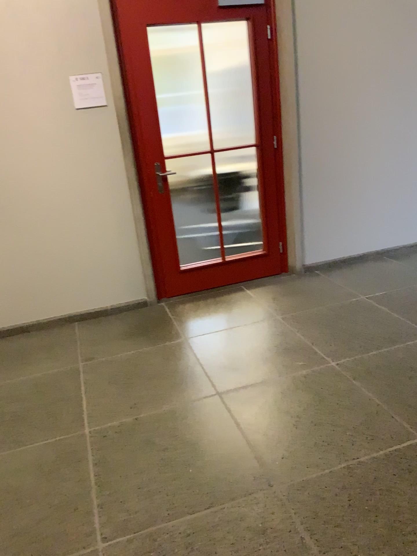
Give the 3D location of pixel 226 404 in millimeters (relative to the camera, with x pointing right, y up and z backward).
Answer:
(92, -664, -2322)

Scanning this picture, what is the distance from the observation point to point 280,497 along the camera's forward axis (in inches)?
68.0

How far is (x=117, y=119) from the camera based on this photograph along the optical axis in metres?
3.22

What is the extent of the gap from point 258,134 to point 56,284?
1922mm

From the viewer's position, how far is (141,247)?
11.5 ft

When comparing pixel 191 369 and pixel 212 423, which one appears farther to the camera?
pixel 191 369

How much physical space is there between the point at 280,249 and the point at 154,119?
4.89 ft

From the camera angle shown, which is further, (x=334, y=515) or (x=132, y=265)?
(x=132, y=265)

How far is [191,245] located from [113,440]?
1904 millimetres

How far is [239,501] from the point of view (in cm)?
173

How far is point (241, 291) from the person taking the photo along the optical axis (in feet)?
12.2

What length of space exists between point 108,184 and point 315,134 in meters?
1.69

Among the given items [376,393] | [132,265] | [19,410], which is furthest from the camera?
[132,265]

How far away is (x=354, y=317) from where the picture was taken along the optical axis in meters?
3.07

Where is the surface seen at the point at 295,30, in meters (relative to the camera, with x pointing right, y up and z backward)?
(0.65, 1.79, -3.42)

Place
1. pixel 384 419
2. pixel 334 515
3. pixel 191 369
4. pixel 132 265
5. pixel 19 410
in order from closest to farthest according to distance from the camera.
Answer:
pixel 334 515 < pixel 384 419 < pixel 19 410 < pixel 191 369 < pixel 132 265

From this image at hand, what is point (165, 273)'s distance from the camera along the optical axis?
3.68 m

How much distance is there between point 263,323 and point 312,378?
2.39ft

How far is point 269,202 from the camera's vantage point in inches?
150

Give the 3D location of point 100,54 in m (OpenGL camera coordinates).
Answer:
(-0.71, 1.44, -3.06)

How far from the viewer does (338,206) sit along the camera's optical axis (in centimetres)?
395

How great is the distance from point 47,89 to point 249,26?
59.3 inches
